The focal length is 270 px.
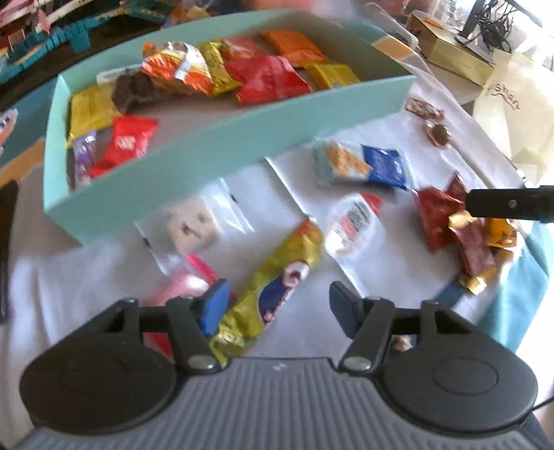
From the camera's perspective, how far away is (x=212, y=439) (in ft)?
0.12

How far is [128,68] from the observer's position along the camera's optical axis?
0.26m

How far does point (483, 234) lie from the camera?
19.9 centimetres

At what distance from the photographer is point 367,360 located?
0.202ft

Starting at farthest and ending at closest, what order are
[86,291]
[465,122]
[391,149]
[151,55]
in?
[465,122] → [391,149] → [151,55] → [86,291]

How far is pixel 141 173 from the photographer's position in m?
0.16

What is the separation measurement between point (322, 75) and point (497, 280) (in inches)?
11.81

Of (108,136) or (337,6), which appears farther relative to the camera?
(337,6)

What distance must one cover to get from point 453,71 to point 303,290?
718mm

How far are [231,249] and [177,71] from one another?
0.19 m

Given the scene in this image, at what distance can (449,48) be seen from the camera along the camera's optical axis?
44.8 centimetres

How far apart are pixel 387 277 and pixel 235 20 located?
393 mm

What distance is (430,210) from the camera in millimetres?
208

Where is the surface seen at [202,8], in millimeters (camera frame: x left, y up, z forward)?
(124, 358, 318)

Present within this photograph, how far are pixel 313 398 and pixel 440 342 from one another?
42 mm

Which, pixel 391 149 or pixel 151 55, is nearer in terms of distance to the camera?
pixel 151 55

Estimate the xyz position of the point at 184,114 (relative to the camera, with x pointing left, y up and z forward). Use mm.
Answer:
(99, 117, 254)

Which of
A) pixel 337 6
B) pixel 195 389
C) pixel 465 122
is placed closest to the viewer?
pixel 195 389

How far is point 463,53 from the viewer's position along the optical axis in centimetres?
44.6

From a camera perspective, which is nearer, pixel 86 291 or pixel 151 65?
pixel 86 291

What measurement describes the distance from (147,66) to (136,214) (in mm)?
151

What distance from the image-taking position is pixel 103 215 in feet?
0.56

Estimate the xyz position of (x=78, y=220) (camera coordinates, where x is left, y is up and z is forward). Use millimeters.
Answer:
(146, 3, 155)
